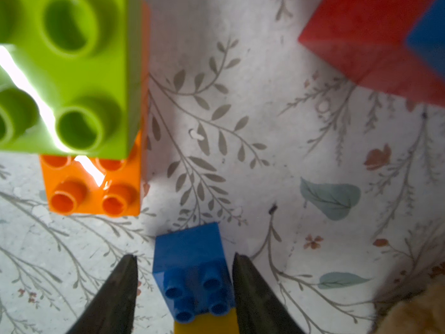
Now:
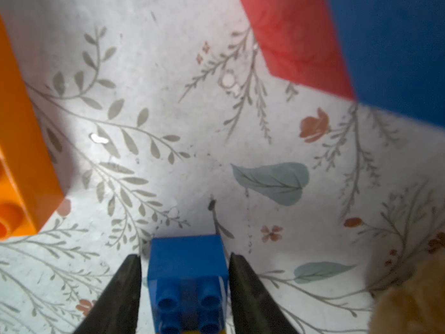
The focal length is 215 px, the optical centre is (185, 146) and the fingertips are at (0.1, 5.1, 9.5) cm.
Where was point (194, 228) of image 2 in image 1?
[250, 227]
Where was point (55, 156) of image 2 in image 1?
[151, 143]
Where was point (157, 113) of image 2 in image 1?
[255, 122]
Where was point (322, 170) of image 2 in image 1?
[372, 195]
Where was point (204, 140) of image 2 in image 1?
[286, 153]
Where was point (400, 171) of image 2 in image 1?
[430, 206]
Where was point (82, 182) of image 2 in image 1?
[167, 171]
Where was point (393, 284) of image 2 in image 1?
[401, 299]
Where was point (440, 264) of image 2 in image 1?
out of view
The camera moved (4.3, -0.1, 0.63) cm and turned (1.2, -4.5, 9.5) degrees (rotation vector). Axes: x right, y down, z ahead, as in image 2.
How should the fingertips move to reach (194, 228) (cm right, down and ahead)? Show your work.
Same point in image 1: (250, 227)
Lens distortion: small
Without the rotation = (250, 227) rotated by (-1.2, 4.5, -9.5) degrees = (283, 221)
Shift in x = 283 − 194 = 89 px
Pixels from centre = 283 − 185 = 98 px
Depth = (focal length × move right − pixels from centre × move ahead) / shift = (215 × 4.3 − 98 × 0.63) / 89 = (924.5 − 61.74) / 89 = 862.76 / 89 = 9.7 cm
Right of the camera ≈ 0.4 cm
Down from the camera ≈ 3.4 cm
From the fingertips = (right, down, depth) − fingertips = (0.4, 3.4, 9.7) − (0.1, 5.1, 9.5) = (0.3, -1.7, 0.2) cm
Would the fingertips close on that exact spot? maybe
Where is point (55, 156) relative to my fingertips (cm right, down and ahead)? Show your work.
Same point in image 1: (151, 143)
Lens distortion: small
Without the rotation = (151, 143) rotated by (-1.2, 4.5, -9.5) degrees = (168, 152)
Shift in x = 168 − 55 = 113 px
Pixels from centre = 168 − 185 = -17 px
Depth = (focal length × move right − pixels from centre × move ahead) / shift = (215 × 4.3 − (-17) × 0.63) / 113 = (924.5 − (-10.71)) / 113 = 935.21 / 113 = 8.3 cm
Right of the camera = (x − centre x) × depth / focal length = (55 − 185) × 8.3 / 215 = -5.0 cm
Down from the camera = (y − centre y) × depth / focal length = (156 − 146) × 8.3 / 215 = 0.4 cm
From the fingertips = (right, down, depth) − fingertips = (-5.0, 0.4, 8.3) − (0.1, 5.1, 9.5) = (-5.1, -4.7, -1.2) cm
Would the fingertips close on that exact spot? no
